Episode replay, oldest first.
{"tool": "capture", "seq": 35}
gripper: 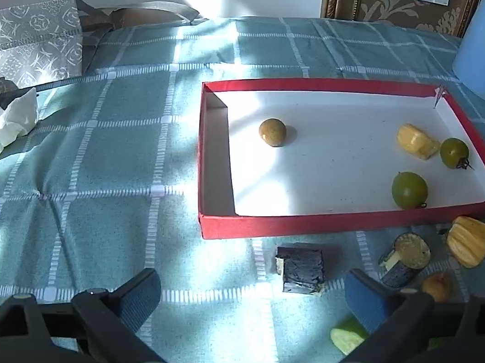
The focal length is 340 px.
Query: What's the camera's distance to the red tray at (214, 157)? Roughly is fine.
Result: approx. 334 mm
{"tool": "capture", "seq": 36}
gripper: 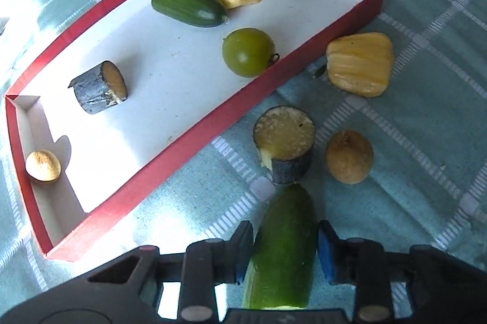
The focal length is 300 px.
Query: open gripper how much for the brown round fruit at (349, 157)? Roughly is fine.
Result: approx. 28 mm
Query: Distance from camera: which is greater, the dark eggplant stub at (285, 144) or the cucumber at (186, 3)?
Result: the cucumber
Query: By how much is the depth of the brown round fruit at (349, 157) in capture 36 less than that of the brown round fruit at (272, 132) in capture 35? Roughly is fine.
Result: 165 mm
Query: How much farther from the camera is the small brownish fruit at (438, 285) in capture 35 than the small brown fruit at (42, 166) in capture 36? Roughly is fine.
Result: 63 mm
